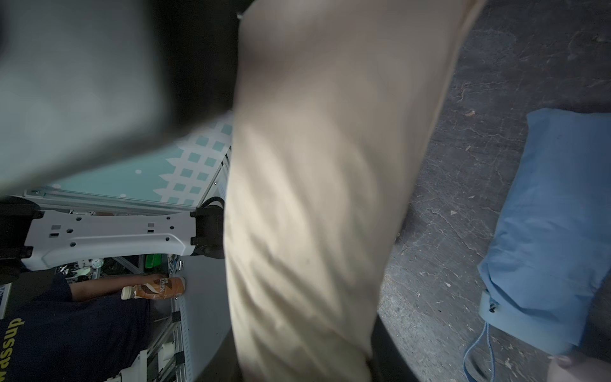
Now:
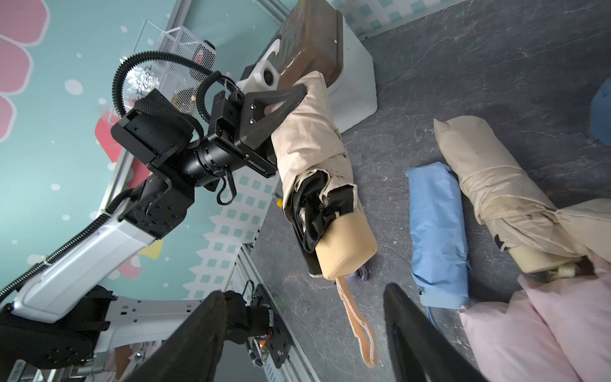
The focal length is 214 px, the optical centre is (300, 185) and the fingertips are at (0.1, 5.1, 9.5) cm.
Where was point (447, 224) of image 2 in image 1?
[600, 236]
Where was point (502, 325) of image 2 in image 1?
out of view
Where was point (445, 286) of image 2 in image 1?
[549, 322]
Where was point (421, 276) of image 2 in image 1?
[505, 290]
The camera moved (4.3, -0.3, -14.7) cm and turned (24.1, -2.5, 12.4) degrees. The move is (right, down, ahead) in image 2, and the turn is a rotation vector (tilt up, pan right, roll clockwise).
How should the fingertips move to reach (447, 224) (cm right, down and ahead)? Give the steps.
Same point in image 1: (600, 236)
Lens distortion: small
Corrected for the turn = (600, 236) rotated by (-24.1, 2.5, -12.4) degrees = (693, 265)
Disparity in x = 693 - 447 = 246 px
Pixels from centre = 693 - 300 = 393 px
Depth = (focal length * move right - pixels from centre * move ahead) / disparity = (214 * 4.3 - 393 * (-14.7)) / 246 = (920.2 - (-5777.1)) / 246 = 6697.3 / 246 = 27.2 cm
Right of the camera: about 18.8 cm
Down from the camera: about 4.7 cm
Offset = (right, down, depth) - fingertips = (18.8, 4.7, 27.2) - (0.1, 5.1, 9.5) = (18.7, -0.4, 17.7) cm
Would the fingertips close on that exact spot? no
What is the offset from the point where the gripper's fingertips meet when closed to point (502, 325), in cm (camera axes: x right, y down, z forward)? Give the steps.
Same point in image 1: out of view, so can't triangulate
Depth by eye: about 21.2 cm
Right of the camera: about 20.1 cm
Down from the camera: about 13.0 cm
Offset = (right, down, depth) - fingertips = (20.1, 13.0, 21.2) - (0.1, 5.1, 9.5) = (20.0, 7.9, 11.7) cm
Would the fingertips close on that exact spot? no
